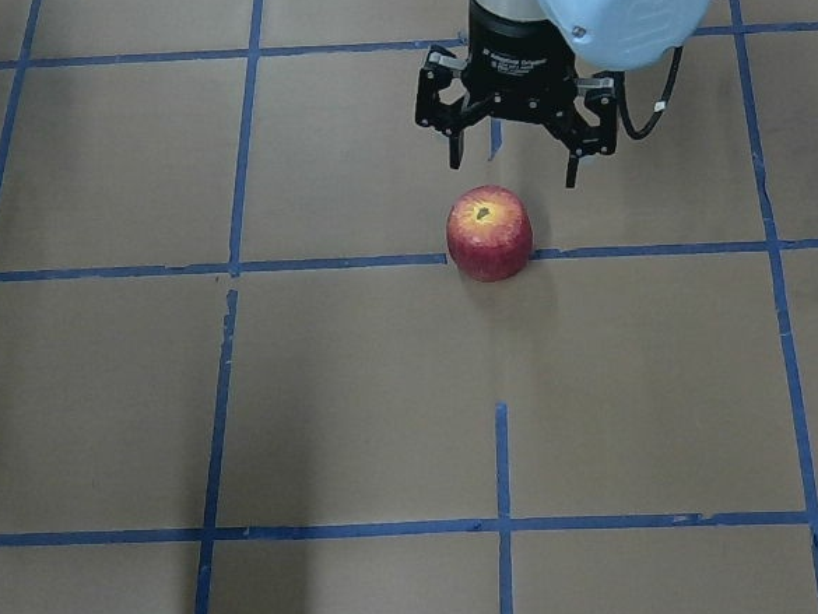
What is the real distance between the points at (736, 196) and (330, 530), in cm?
46.6
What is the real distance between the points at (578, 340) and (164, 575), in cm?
39.0
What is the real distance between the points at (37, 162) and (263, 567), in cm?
46.0
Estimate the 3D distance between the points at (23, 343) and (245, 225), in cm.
22.1
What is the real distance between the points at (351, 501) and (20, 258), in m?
0.395
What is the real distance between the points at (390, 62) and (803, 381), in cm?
49.8
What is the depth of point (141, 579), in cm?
78.2
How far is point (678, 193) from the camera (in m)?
0.901
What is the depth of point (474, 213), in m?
0.832
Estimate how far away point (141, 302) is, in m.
0.889
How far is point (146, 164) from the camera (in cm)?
94.7
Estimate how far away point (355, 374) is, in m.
0.844
